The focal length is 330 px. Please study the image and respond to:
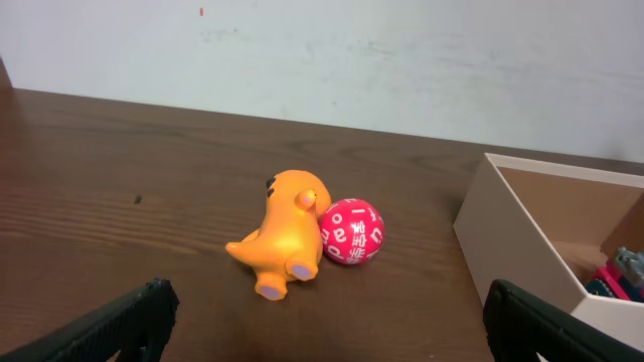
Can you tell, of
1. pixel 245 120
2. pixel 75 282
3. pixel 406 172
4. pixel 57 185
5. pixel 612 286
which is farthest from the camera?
pixel 245 120

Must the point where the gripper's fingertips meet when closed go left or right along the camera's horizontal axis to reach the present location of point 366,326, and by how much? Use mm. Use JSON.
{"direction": "right", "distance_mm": 36}

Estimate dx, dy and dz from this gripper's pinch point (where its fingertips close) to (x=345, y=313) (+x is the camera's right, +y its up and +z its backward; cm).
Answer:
(1.9, -7.9, -18.4)

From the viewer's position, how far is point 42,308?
25.0 cm

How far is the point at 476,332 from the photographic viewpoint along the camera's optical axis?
279 mm

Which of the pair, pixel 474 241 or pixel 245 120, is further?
pixel 245 120

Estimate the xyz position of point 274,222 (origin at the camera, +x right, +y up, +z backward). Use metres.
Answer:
(-0.043, -0.034, -0.275)

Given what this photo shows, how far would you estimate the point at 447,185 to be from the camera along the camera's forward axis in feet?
1.581

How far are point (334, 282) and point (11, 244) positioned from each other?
299mm

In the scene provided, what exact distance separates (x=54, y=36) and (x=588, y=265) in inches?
33.11

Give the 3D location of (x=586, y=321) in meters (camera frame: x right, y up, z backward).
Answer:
(0.166, -0.088, -0.205)

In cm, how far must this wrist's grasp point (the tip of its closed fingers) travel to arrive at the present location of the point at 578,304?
19.2

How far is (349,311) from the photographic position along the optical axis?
28.2 cm

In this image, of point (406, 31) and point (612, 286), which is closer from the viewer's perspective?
point (612, 286)

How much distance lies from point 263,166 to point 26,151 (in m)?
0.309

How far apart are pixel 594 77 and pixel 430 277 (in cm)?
50.4

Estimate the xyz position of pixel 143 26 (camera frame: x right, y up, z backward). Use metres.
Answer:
(-0.297, 0.254, -0.528)

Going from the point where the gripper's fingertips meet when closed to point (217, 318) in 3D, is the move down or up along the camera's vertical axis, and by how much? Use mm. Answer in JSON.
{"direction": "down", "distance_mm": 76}

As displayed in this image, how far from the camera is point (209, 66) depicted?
22.08 inches

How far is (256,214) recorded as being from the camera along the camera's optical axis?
37.6 cm

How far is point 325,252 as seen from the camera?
310mm

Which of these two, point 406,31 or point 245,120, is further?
point 245,120

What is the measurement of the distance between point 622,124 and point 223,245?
72.6 cm

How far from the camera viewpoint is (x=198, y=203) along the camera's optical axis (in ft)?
1.244

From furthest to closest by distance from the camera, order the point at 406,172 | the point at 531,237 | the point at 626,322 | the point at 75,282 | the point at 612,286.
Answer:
the point at 406,172, the point at 612,286, the point at 75,282, the point at 531,237, the point at 626,322

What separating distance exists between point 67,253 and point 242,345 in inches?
7.44

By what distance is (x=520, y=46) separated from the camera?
20.85 inches
